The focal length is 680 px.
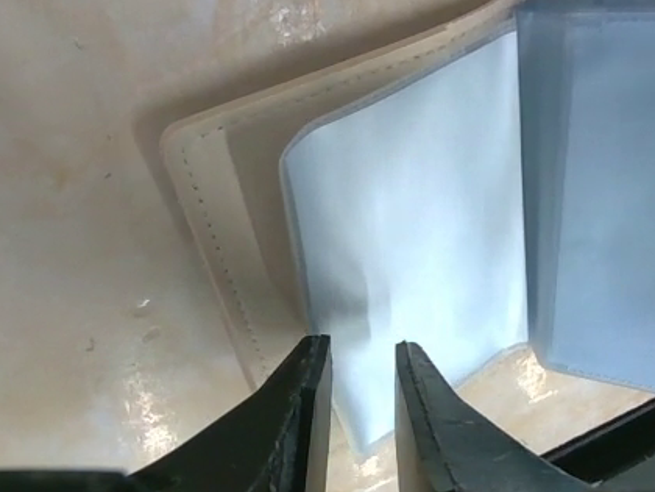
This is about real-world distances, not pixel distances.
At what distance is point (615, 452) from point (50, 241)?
231mm

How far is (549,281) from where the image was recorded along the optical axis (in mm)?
171

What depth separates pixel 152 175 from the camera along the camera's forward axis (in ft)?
0.42

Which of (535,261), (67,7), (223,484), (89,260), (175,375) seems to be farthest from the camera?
(535,261)

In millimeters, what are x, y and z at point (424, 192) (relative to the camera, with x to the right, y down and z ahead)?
(22, -12, 151)

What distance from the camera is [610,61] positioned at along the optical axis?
138mm

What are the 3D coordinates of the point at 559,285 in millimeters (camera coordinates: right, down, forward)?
(59, 10, 170)

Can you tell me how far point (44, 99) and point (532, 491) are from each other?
9.6 cm

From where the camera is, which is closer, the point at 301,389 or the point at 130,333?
the point at 301,389

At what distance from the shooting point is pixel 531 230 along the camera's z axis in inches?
6.62

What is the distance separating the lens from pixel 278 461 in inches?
3.46

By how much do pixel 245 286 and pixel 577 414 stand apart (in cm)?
14.2

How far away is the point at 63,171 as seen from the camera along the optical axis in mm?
121

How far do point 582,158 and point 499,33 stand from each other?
0.03 metres

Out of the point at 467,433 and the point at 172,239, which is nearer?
the point at 467,433

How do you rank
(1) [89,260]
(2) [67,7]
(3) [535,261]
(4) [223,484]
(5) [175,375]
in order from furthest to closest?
(3) [535,261] > (5) [175,375] > (1) [89,260] > (2) [67,7] > (4) [223,484]

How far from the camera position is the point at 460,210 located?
0.16 m

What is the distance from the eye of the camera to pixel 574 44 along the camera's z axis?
0.457 feet

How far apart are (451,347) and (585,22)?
85mm

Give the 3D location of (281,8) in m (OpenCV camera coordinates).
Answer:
(-0.008, -0.043, 0.123)

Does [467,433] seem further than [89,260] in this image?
No

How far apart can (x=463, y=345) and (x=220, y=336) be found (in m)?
0.07

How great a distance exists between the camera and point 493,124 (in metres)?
0.15
